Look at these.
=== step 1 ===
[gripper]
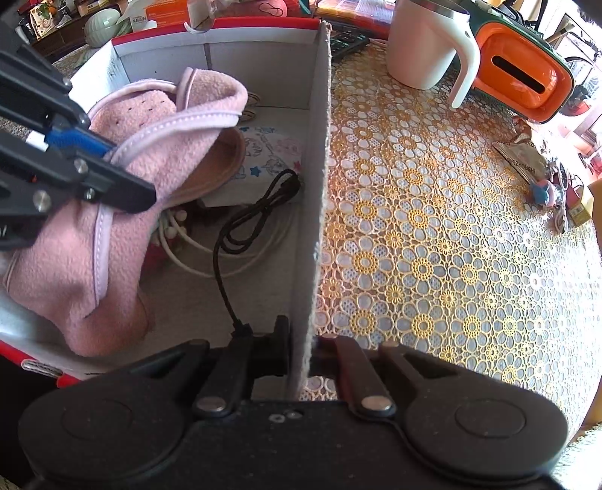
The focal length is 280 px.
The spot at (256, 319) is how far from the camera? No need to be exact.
Close to 176 mm.
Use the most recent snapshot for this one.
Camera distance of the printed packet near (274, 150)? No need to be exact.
Roughly 210 mm.
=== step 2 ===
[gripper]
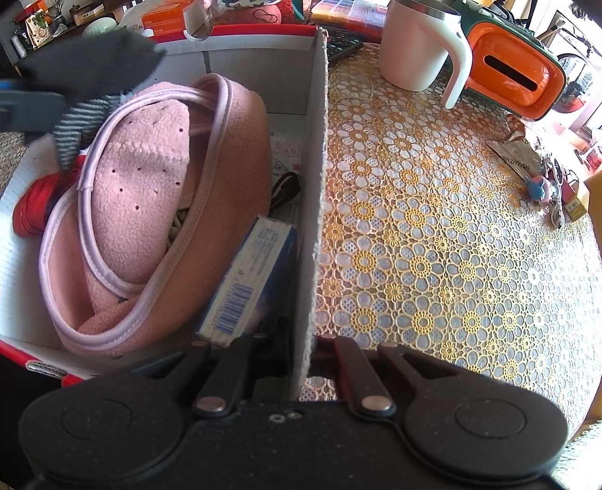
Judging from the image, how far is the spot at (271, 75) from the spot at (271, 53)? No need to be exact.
23 mm
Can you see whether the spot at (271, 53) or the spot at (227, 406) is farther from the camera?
The spot at (271, 53) is further.
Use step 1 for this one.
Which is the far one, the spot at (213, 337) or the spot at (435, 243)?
The spot at (435, 243) sits farther back.
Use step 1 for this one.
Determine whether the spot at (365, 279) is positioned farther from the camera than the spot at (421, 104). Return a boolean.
false
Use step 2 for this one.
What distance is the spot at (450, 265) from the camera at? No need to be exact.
217 mm.
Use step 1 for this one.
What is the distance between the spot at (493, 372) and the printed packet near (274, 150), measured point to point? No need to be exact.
Roughly 247 mm.
